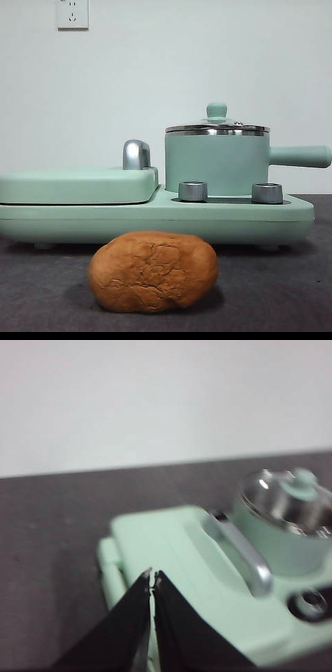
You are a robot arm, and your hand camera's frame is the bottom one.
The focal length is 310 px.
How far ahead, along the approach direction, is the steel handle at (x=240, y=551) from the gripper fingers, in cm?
24.5
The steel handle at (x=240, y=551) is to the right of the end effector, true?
yes
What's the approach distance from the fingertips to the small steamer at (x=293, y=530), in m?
0.264
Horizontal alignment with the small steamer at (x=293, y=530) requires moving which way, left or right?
right
